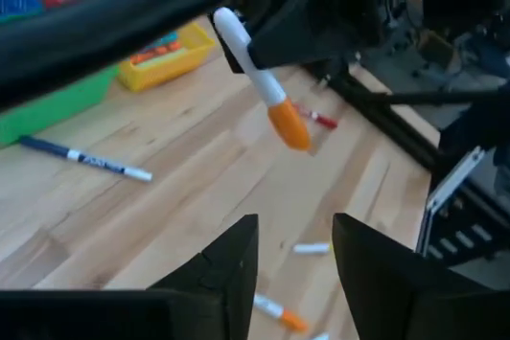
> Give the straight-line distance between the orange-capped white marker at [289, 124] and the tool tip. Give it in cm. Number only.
6
